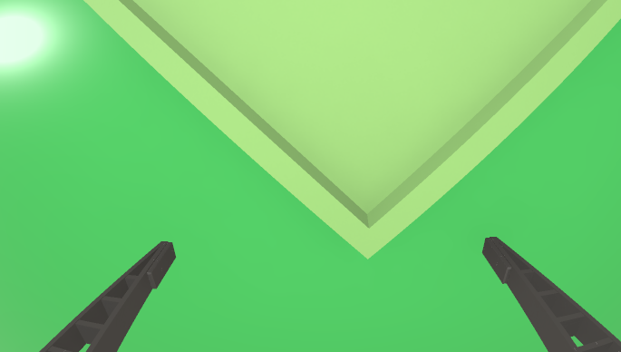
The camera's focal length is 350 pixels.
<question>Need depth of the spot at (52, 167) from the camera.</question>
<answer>The depth is 0.118 metres.</answer>
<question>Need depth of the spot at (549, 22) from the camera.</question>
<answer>The depth is 0.081 metres.</answer>
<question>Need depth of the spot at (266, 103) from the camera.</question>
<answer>The depth is 0.099 metres.</answer>
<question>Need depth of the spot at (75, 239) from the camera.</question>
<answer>The depth is 0.129 metres.</answer>
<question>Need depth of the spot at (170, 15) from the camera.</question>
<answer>The depth is 0.092 metres.</answer>
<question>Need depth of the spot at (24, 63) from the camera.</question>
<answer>The depth is 0.103 metres.</answer>
